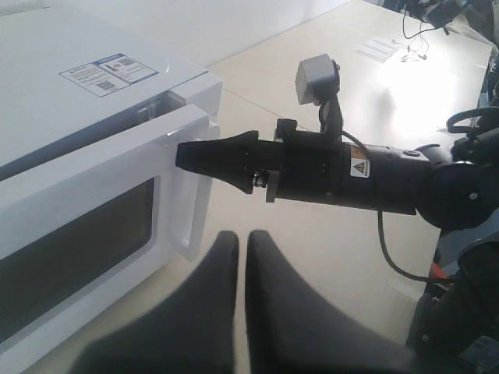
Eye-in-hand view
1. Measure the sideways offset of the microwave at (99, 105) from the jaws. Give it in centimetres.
15cm to the left
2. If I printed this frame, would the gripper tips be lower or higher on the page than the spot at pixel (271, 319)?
Higher
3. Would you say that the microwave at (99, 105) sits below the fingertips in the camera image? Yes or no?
No
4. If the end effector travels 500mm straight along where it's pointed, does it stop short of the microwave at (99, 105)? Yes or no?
No
